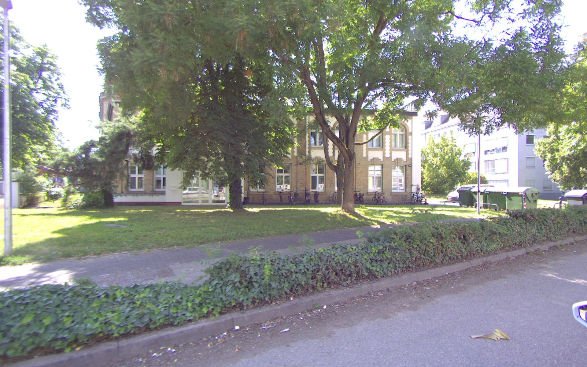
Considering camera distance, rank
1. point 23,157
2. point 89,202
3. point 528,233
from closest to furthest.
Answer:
point 528,233
point 89,202
point 23,157

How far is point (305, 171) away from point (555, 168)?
24.3 m

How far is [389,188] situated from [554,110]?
1722 centimetres

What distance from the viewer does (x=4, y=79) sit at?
18.1ft

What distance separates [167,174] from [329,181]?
1270 cm

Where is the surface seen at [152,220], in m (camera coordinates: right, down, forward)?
(-5.18, 1.21, 10.87)

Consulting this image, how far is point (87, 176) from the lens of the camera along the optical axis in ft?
55.5

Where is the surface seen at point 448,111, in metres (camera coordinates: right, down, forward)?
(3.41, -1.59, 6.72)

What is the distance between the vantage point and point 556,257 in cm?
627

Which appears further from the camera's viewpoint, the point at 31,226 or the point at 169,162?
the point at 169,162

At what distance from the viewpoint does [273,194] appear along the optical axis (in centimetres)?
2498

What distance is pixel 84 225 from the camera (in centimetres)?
947

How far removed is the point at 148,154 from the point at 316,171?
1496 cm

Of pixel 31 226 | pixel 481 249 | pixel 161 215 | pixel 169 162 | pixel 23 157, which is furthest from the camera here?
pixel 23 157

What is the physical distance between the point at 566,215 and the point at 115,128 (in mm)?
19512

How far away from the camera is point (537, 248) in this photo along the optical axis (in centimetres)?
688

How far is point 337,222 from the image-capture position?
32.2 ft

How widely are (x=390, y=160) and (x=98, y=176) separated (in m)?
21.4

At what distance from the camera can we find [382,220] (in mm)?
10679

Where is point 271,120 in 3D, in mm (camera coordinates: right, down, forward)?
(-428, -1092, 5282)

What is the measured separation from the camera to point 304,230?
8669 millimetres

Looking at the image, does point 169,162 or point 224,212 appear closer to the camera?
point 169,162
